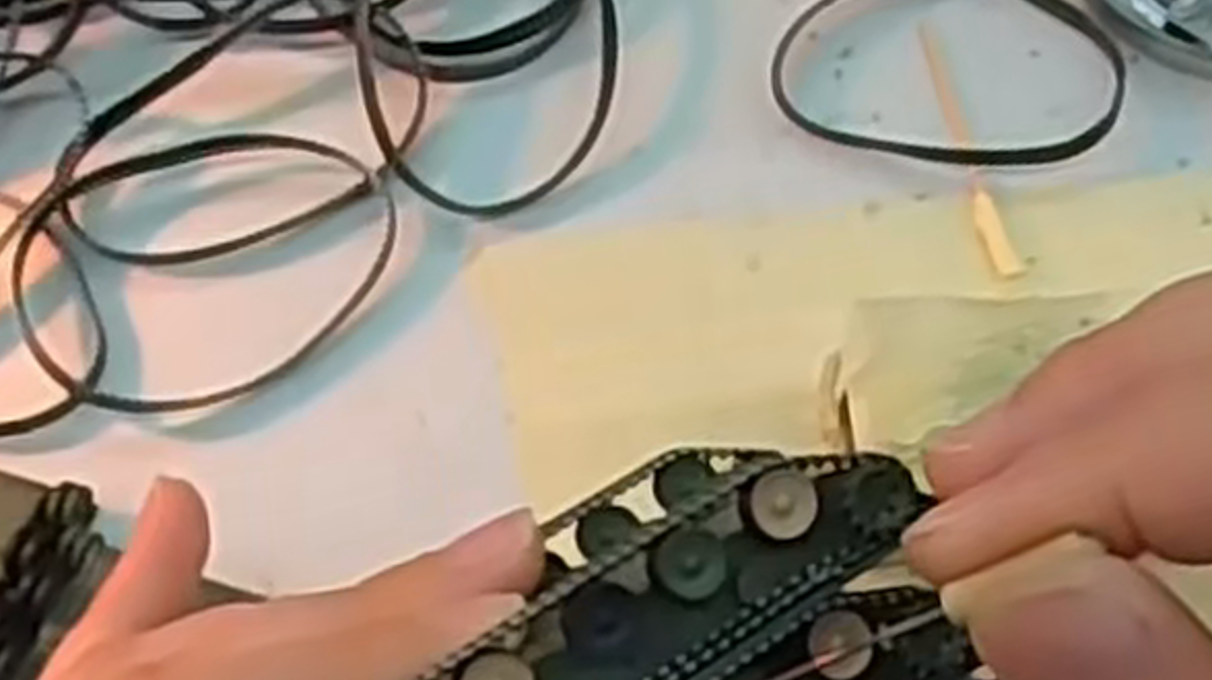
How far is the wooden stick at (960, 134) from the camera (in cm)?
32.1
